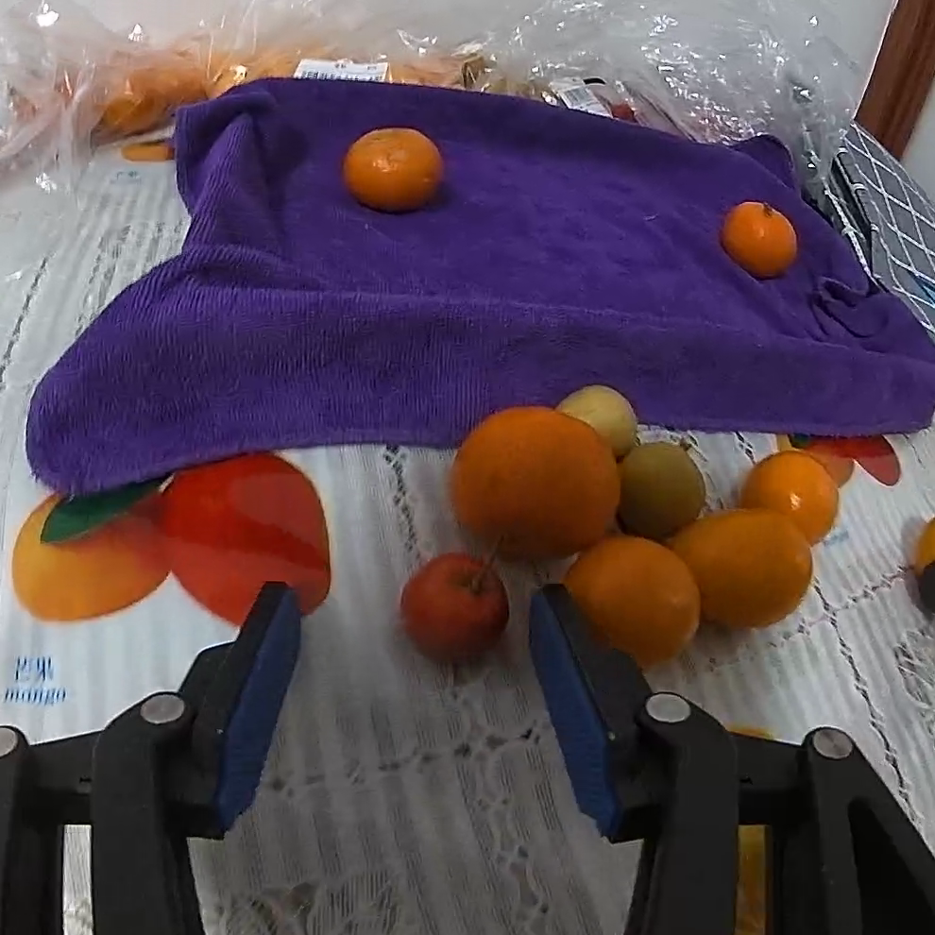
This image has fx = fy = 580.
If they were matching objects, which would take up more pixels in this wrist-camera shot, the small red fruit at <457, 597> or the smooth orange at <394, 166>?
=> the small red fruit
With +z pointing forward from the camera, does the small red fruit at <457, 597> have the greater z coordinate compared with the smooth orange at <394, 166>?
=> no
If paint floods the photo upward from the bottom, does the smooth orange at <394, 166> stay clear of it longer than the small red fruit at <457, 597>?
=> yes
